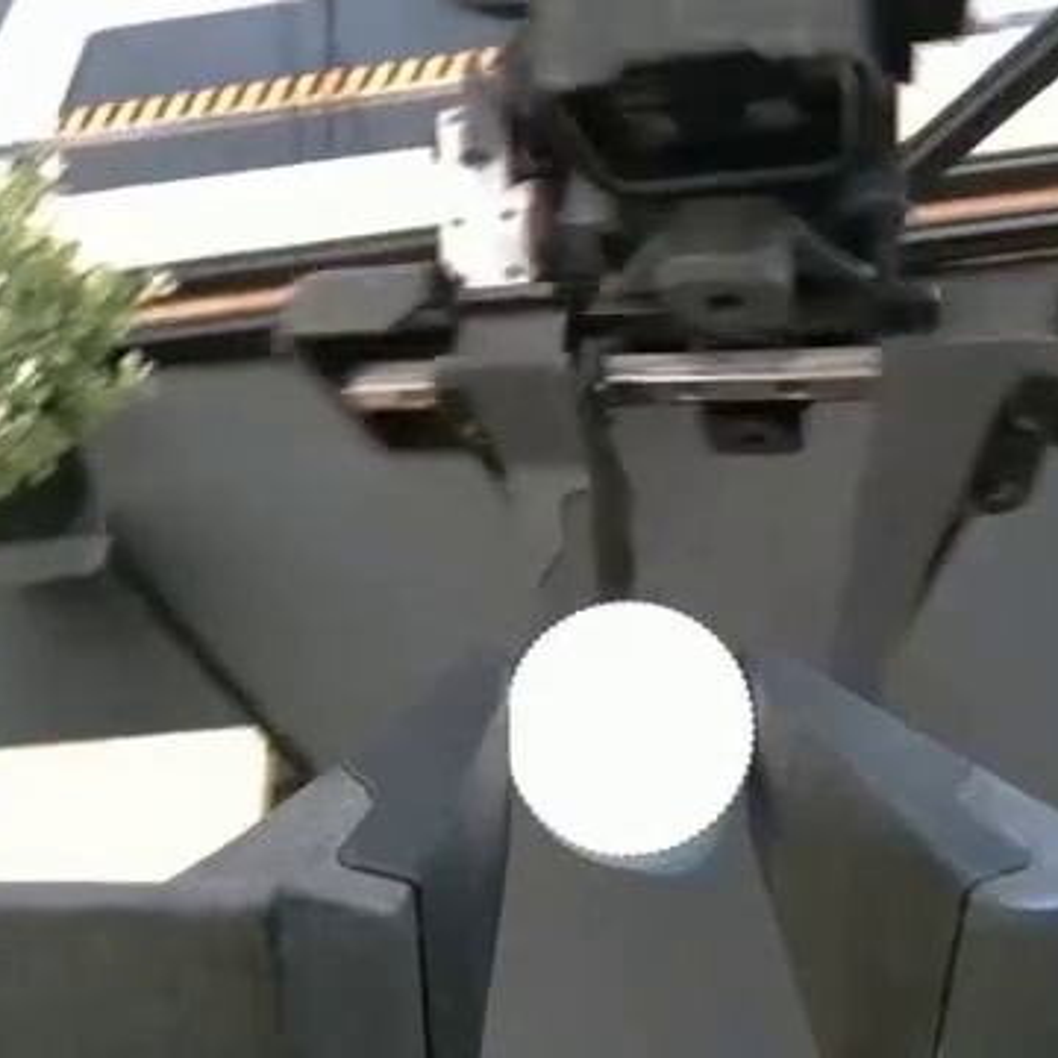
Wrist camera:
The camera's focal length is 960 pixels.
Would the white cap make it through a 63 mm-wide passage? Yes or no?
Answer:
Yes
